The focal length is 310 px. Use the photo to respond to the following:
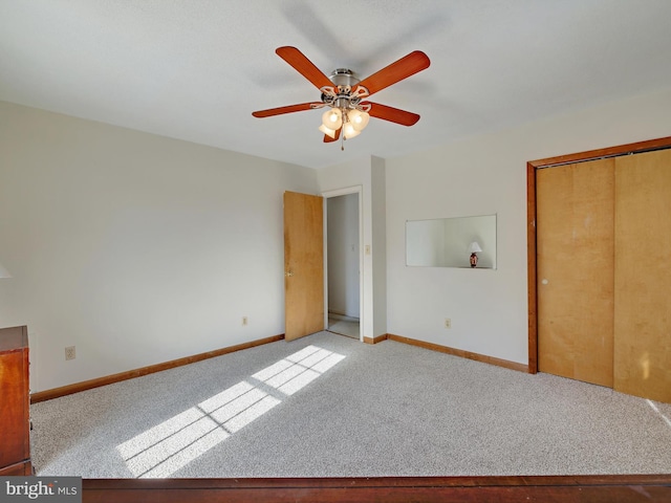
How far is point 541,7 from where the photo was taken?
59.9 inches

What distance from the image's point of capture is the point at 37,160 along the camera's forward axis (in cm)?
253

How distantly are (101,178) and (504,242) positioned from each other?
398 centimetres

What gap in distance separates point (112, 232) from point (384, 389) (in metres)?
2.90

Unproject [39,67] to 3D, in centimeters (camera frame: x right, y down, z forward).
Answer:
(-191, -118, 196)

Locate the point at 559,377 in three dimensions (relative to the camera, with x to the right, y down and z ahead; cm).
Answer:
(211, 119, 288)

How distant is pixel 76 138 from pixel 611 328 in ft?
16.3

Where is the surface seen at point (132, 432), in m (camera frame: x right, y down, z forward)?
(-1.40, 1.25, 2.11)

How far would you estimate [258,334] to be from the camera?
398 cm

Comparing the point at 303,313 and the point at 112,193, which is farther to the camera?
the point at 303,313

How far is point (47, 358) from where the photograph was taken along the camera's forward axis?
8.39ft

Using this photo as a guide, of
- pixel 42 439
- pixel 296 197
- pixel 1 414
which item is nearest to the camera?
pixel 1 414

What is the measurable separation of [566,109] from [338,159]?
97.7 inches

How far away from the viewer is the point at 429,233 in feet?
12.5

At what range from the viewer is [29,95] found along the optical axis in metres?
2.33

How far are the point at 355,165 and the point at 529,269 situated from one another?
7.85ft

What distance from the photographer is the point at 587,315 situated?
9.07 feet

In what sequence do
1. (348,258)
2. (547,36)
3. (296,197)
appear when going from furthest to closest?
(348,258)
(296,197)
(547,36)

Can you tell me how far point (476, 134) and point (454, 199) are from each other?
71cm

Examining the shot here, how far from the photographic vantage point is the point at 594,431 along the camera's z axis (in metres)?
2.06

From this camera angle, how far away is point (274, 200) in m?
4.13

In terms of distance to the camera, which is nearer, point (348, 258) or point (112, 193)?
point (112, 193)

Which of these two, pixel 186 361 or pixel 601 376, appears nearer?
pixel 601 376
